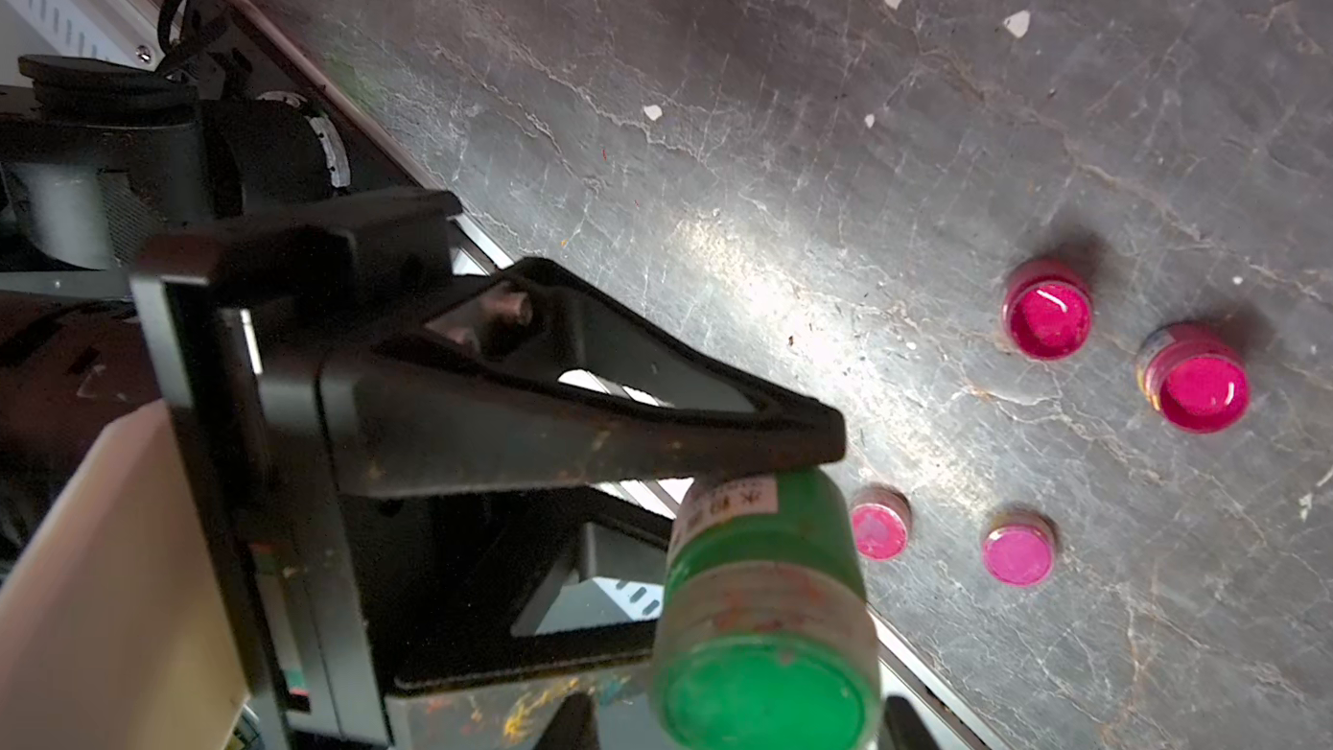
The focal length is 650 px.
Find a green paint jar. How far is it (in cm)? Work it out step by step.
Position in the image: (768, 653)
Opposite edges: (655, 640), (867, 613)
Span in pixels = √((867 − 655)² + (640 − 613)²) = 214 px
Real span ≈ 3.1 cm
Distance = focal length × real span ÷ span in pixels = 650 × 3.1 ÷ 214 = 9.4 cm
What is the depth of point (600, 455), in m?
0.102
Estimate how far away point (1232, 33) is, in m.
0.227
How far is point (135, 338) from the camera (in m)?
0.127
